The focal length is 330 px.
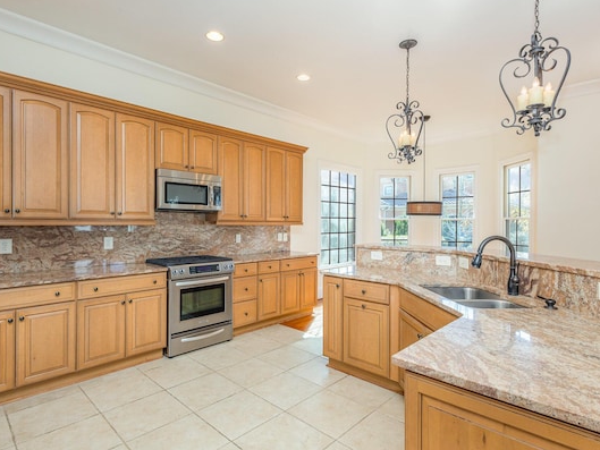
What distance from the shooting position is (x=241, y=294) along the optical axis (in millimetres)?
3889

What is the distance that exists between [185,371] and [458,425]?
252 cm

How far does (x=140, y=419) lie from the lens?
2.31 m

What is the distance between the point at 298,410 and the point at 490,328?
1530 mm

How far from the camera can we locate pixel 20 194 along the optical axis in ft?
8.61

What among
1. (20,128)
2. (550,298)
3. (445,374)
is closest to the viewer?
(445,374)

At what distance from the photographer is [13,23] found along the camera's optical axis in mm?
2747

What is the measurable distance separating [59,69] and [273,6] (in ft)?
6.82

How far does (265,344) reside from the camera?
12.2 feet

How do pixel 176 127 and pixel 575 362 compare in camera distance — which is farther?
pixel 176 127

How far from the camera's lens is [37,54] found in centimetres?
293

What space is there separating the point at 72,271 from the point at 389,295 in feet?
8.95

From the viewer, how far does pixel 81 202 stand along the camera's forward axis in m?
2.93

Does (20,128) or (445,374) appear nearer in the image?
(445,374)

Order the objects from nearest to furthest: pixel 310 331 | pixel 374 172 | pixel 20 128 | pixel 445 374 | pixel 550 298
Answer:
pixel 445 374 < pixel 550 298 < pixel 20 128 < pixel 310 331 < pixel 374 172

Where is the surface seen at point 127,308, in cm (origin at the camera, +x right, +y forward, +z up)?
(-154, 299, -75)

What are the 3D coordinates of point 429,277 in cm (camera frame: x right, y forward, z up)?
(109, 283, -44)

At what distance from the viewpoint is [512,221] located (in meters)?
5.29

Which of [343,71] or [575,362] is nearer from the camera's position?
[575,362]

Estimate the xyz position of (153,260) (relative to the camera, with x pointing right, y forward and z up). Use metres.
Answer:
(-1.54, 3.53, -0.37)

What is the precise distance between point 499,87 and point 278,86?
105 inches

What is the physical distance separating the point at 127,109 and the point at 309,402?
3061 millimetres

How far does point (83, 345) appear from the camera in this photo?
275cm
